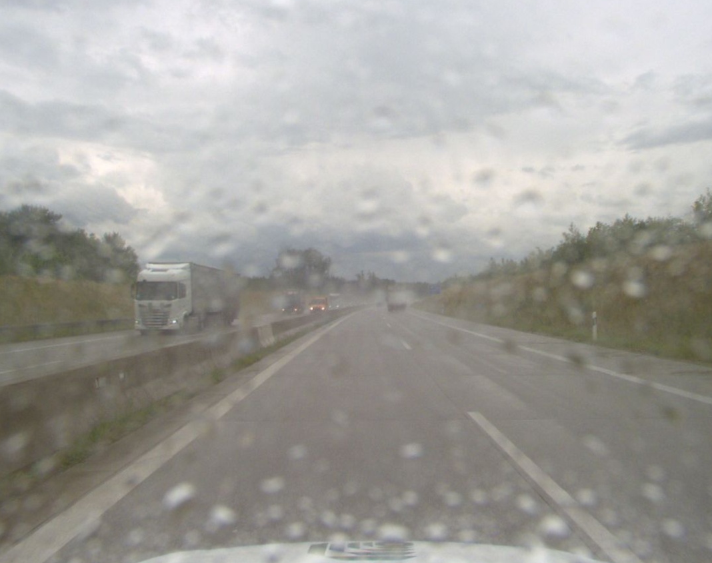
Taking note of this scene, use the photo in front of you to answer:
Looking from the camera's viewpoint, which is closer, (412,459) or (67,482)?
(412,459)

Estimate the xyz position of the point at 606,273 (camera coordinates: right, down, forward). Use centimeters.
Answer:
(1670, -51, 4332)

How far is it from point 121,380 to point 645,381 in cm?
901

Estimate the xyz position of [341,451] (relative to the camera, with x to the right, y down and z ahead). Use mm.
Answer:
(-152, 1690, 6435)

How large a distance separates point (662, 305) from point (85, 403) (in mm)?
26383

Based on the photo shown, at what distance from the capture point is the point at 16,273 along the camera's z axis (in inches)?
1898

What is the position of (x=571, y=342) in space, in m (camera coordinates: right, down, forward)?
(7.78, 2.19, 23.42)

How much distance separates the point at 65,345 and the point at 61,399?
64cm

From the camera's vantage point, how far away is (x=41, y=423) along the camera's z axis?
7.63m

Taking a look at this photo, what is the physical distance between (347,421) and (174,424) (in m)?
2.18

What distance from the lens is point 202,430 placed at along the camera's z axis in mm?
7381

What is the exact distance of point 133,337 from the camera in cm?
810

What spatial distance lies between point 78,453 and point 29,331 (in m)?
1.55

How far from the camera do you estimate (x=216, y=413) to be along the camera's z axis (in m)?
8.52

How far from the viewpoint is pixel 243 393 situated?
34.6ft

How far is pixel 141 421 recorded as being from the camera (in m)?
7.97

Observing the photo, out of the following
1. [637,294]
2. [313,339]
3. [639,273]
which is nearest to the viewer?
[313,339]

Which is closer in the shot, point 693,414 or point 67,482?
point 67,482

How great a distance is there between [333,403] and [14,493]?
5173 millimetres

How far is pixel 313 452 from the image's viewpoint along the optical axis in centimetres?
644

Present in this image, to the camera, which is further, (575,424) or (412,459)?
(575,424)

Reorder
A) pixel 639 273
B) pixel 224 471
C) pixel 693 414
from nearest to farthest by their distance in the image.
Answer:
1. pixel 224 471
2. pixel 693 414
3. pixel 639 273

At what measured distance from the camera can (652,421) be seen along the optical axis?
25.5 ft
